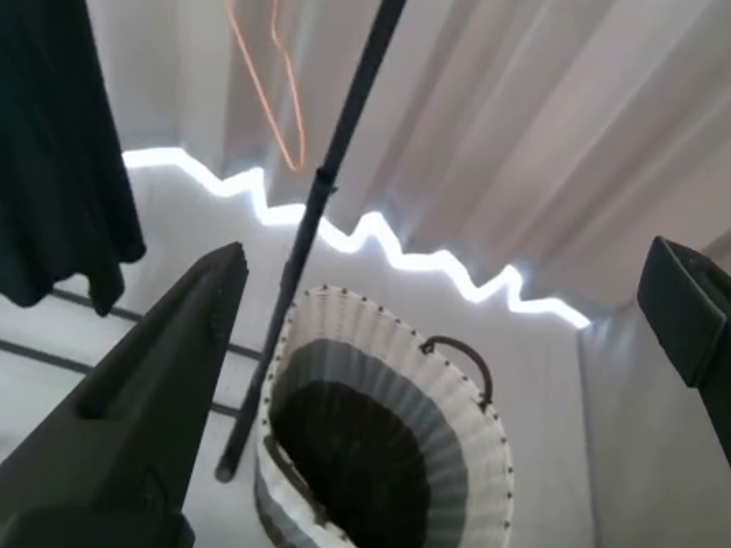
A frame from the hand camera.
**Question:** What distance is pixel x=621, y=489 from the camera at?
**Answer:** 125.7 centimeters

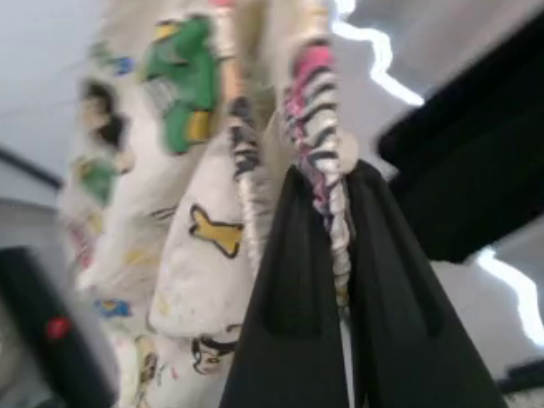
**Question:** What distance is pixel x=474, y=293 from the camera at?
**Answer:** 126.7 centimeters

